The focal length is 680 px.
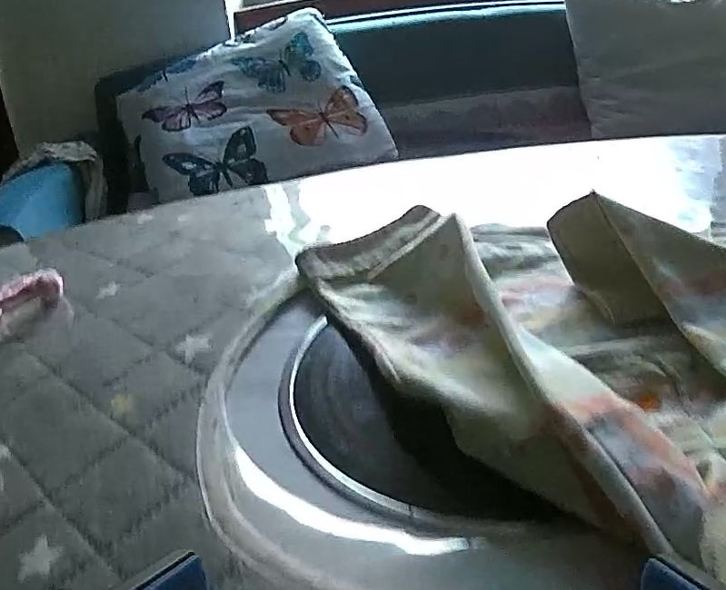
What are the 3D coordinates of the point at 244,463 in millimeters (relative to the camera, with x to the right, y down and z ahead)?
(-51, 71, 279)

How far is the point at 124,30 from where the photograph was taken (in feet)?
6.171

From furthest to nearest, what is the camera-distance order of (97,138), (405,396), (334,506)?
(97,138) > (405,396) > (334,506)

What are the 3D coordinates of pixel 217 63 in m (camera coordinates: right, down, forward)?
(-0.388, -0.618, 1.687)

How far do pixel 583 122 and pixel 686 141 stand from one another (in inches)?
52.91

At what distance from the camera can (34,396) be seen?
1.198 ft

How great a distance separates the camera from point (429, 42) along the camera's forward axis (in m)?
1.832

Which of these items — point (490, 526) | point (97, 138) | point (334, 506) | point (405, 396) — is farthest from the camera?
point (97, 138)

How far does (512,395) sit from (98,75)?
2043 millimetres

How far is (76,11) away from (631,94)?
5.461ft

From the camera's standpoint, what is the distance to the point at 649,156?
575 millimetres

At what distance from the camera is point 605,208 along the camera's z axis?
33.6cm

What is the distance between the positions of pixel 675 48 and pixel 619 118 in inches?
11.09

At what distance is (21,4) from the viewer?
1.811 m

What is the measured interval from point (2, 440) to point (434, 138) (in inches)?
66.63

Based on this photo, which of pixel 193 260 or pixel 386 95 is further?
pixel 386 95

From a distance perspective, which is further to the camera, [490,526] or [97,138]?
[97,138]

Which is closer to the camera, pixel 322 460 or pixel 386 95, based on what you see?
pixel 322 460

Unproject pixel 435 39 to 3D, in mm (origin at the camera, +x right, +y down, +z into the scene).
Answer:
(192, -736, 1830)

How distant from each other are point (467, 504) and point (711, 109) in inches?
73.04

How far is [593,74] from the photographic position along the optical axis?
1773 millimetres

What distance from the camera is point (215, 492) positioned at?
0.866 feet

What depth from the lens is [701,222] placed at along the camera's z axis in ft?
1.432
